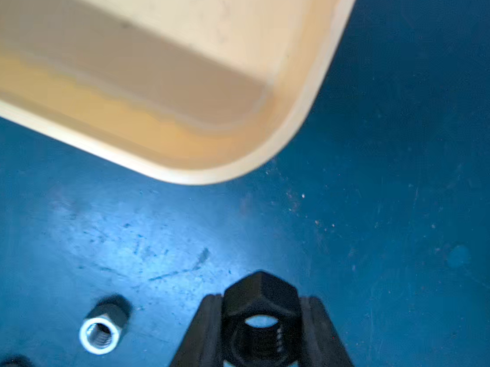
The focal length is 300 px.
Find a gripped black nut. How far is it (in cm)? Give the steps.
Position in the image: (261, 346)
Opposite edges: (222, 323), (300, 323)
Size in the image = 300 − 222 = 78 px
Real size ≈ 2.2 cm
Depth = focal length × real size / size in the image = 300 × 2.2 / 78 = 8.5 cm
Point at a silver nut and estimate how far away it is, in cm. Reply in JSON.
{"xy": [102, 329], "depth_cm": 19.3}
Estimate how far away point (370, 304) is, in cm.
19.3
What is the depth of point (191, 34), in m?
0.17
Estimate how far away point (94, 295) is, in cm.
19.2
